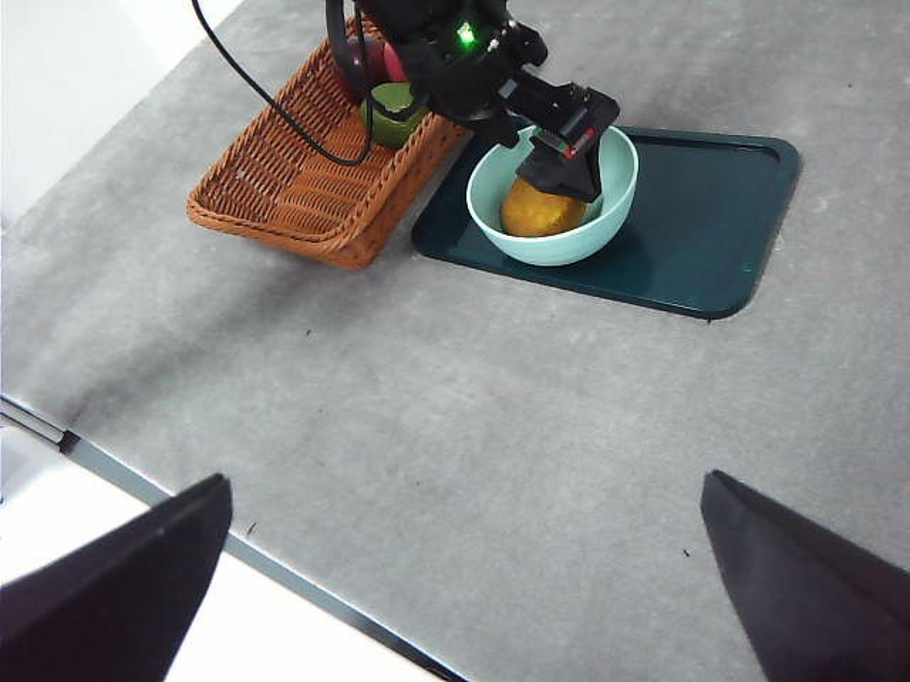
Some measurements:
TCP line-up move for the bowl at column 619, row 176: 10.8 cm to the right and 1.5 cm up.
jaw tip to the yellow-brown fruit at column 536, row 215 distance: 35.0 cm.
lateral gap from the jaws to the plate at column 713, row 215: 17.5 cm to the right.
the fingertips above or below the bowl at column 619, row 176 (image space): Below.
